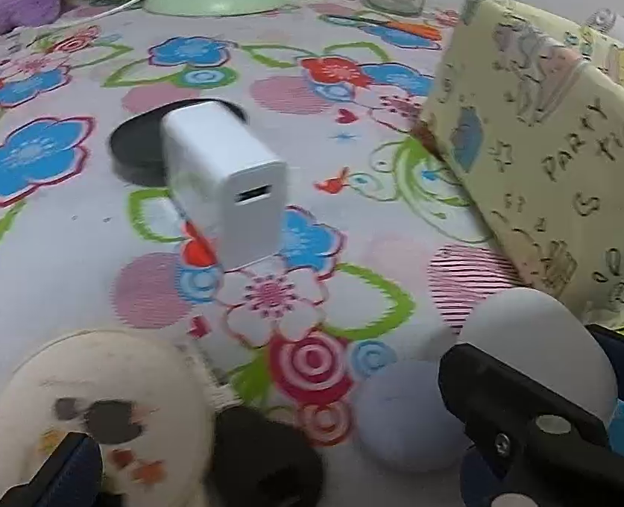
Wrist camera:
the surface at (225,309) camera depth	16.4 cm
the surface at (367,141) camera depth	26.3 cm
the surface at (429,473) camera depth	12.7 cm
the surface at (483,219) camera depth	22.4 cm
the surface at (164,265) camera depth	17.7 cm
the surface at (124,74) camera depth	31.2 cm
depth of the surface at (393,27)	46.8 cm
